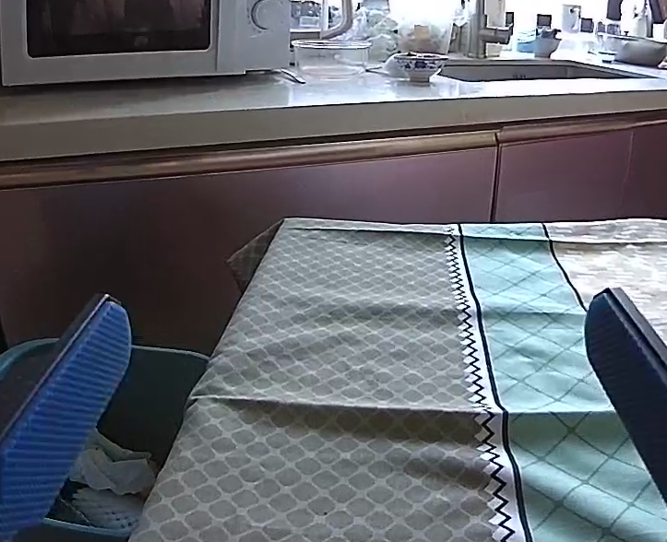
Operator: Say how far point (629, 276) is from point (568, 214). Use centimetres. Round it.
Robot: 53 cm
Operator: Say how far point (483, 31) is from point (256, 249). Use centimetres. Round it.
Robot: 103 cm
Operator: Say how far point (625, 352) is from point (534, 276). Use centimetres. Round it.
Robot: 38 cm
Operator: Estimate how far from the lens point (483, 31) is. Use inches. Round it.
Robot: 51 in
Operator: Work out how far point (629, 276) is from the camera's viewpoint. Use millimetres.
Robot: 448 mm
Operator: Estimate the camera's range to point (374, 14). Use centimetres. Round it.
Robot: 123 cm
